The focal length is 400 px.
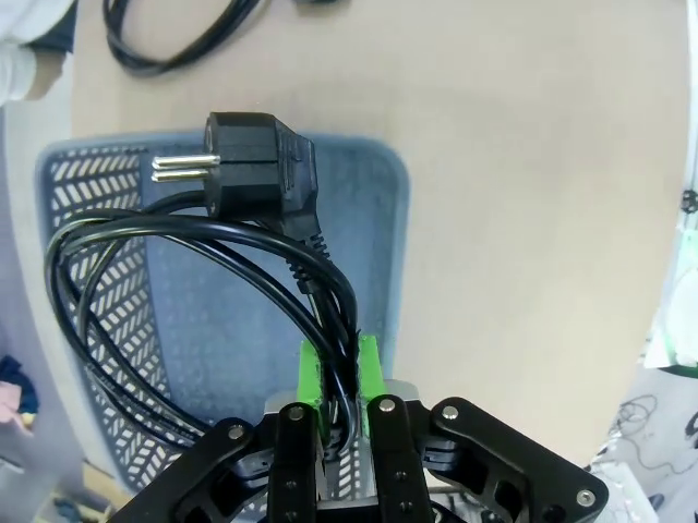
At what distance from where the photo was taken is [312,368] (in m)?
0.131

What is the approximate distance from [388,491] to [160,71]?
32.4cm

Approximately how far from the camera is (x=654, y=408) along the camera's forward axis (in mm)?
1467

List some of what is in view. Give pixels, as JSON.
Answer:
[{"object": "coiled cable", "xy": [219, 233]}]

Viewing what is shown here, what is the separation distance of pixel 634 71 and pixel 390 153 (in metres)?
0.279

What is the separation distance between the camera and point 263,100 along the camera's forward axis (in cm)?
28.6

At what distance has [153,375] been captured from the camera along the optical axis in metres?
0.345

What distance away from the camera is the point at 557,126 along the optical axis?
28.2cm

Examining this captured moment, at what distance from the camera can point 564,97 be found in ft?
0.897

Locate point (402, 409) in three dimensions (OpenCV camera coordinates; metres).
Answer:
(0.014, 0.040, 0.106)

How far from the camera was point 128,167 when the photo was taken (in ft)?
0.920

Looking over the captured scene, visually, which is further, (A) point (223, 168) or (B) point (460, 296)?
(B) point (460, 296)

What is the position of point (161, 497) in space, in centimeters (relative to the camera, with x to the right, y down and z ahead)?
(-4.5, 5.4, 7.5)

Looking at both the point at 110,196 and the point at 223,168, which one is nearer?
the point at 223,168

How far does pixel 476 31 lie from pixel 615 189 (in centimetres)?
18.5

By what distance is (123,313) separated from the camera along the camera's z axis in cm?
29.2
